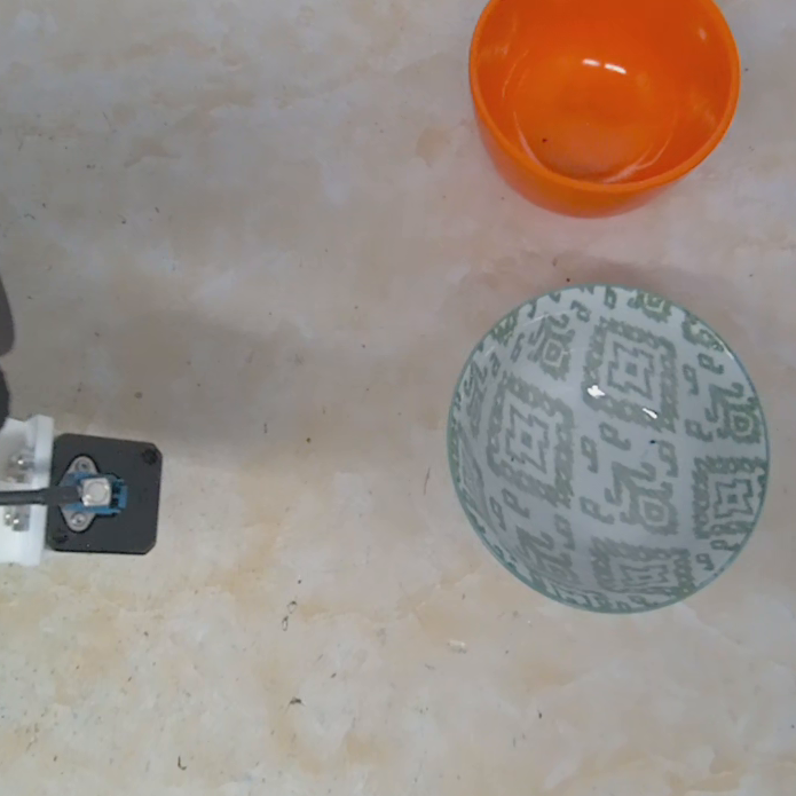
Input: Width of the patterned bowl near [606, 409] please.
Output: I'd say 11.4 cm.
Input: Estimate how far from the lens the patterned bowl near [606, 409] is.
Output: About 31.2 cm.
